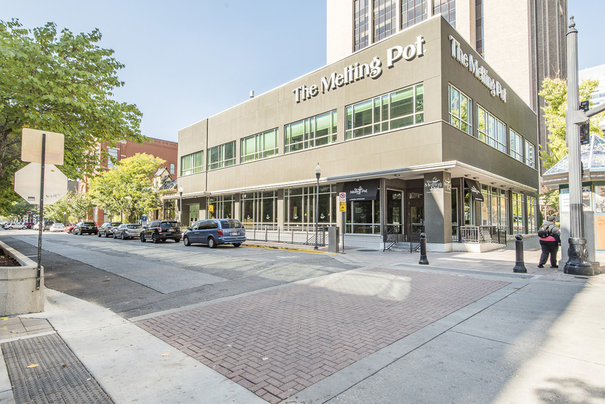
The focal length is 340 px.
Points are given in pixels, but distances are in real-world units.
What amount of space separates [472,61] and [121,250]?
22862 millimetres

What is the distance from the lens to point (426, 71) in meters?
17.7

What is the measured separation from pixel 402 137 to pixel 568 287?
38.7 feet

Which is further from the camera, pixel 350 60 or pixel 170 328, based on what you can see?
pixel 350 60

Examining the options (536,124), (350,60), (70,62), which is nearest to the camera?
(70,62)

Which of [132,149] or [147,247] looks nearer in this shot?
[147,247]

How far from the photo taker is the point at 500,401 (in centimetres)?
309

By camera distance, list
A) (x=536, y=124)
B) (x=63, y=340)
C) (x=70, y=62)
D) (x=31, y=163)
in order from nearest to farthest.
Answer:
(x=63, y=340)
(x=31, y=163)
(x=70, y=62)
(x=536, y=124)

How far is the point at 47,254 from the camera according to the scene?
54.8ft

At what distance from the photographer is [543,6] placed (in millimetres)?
49062

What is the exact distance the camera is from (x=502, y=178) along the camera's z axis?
2105 centimetres

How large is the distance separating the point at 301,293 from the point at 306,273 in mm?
2706

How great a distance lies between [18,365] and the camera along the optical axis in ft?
12.8

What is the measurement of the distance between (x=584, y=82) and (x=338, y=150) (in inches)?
697

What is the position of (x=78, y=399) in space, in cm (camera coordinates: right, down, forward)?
(-209, 184, 317)

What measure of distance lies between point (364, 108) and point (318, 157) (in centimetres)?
441

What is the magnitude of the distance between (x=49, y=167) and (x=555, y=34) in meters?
72.2

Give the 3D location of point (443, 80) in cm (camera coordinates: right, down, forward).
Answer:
(715, -619, 1723)

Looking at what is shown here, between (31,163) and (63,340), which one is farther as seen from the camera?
(31,163)

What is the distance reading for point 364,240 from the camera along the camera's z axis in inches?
798

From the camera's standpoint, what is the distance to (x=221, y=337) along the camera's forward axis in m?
4.88

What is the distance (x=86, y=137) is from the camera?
10.5 metres

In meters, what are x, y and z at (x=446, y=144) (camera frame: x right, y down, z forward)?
(7.19, -2.87, 17.02)
